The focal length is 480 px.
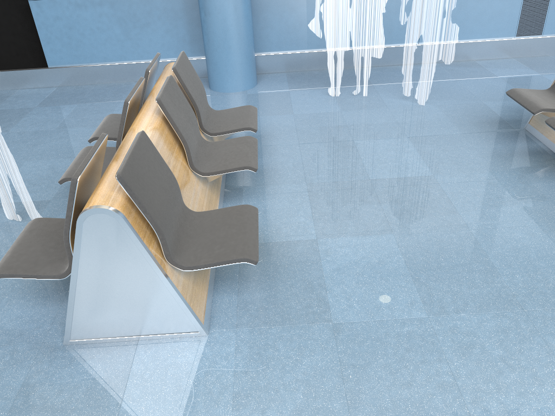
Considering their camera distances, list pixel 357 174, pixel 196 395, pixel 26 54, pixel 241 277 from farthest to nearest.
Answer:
pixel 26 54, pixel 357 174, pixel 241 277, pixel 196 395

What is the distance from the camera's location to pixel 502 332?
234 centimetres

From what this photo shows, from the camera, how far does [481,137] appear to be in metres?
4.25

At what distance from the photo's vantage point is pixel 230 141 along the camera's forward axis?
349cm

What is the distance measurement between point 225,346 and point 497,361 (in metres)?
1.27

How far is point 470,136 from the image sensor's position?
14.1 ft

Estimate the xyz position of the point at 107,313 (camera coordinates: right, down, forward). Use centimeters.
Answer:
(-83, 51, 233)

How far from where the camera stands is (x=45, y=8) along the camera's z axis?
5754 mm

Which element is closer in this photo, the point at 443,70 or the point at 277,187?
the point at 277,187

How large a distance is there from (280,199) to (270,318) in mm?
1201

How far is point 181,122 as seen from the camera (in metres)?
3.05

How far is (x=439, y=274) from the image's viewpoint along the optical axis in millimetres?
2728

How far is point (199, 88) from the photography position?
3814 mm

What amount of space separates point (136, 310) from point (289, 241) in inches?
43.6

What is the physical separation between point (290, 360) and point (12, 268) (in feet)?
4.60

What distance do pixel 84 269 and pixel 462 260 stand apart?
81.4 inches

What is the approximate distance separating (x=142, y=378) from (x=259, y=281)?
83cm

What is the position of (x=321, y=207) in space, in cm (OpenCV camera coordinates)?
(31, 0, 340)

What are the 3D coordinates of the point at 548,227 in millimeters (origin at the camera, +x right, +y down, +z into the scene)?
(1722, 126, 3058)

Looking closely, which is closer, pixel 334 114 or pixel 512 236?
pixel 512 236

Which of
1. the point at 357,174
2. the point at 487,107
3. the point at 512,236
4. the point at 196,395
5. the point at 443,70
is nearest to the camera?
the point at 196,395

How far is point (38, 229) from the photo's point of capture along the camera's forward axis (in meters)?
2.59

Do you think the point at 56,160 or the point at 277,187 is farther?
the point at 56,160
